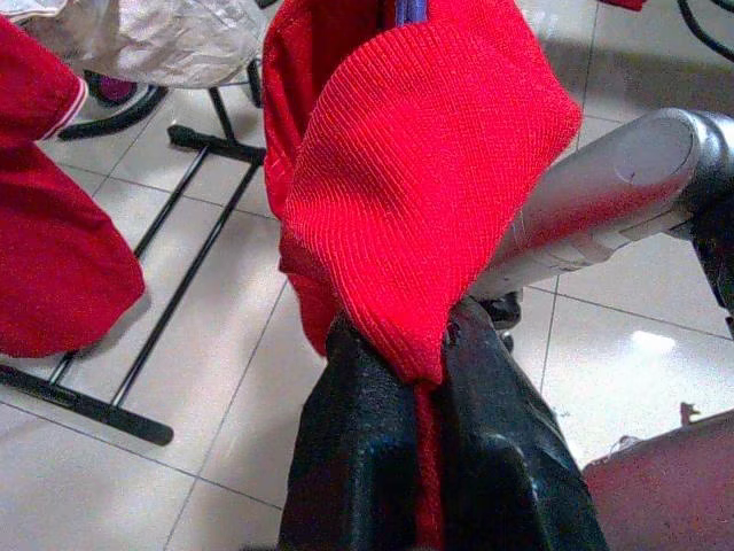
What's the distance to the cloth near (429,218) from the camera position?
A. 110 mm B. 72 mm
B. 72 mm
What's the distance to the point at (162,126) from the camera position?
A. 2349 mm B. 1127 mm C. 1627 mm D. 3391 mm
B. 1127 mm
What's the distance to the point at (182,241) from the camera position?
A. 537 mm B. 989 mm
B. 989 mm
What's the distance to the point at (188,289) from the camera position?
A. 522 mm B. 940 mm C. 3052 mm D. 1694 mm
B. 940 mm
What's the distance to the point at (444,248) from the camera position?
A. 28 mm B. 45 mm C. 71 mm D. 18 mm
C. 71 mm
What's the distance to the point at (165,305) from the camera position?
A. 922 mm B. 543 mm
A. 922 mm
